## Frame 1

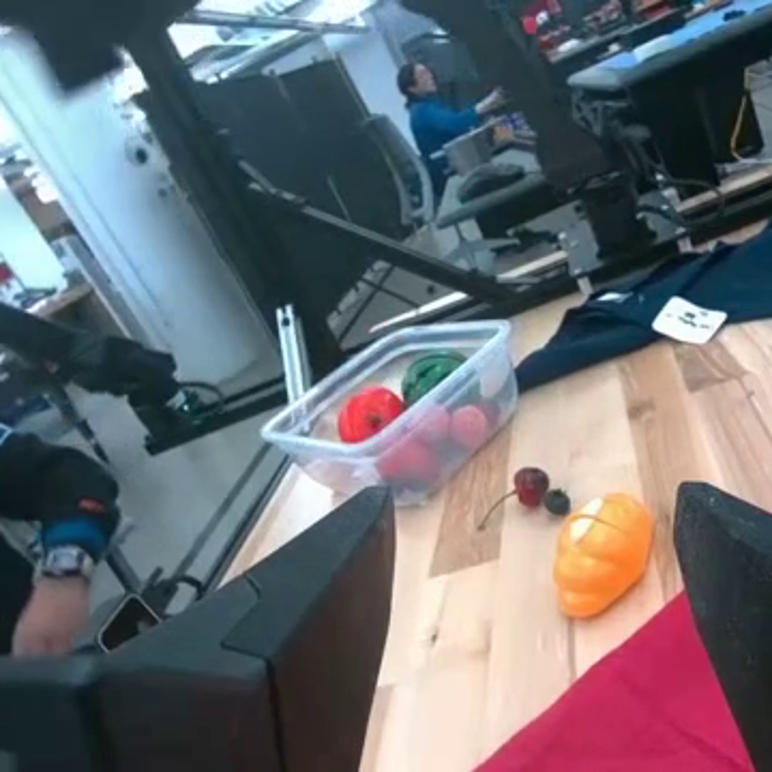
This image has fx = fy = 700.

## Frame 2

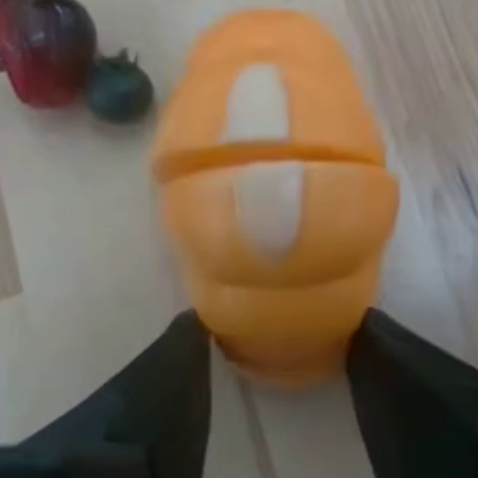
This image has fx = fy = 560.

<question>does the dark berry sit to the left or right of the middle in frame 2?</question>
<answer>left</answer>
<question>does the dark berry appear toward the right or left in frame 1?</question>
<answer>right</answer>
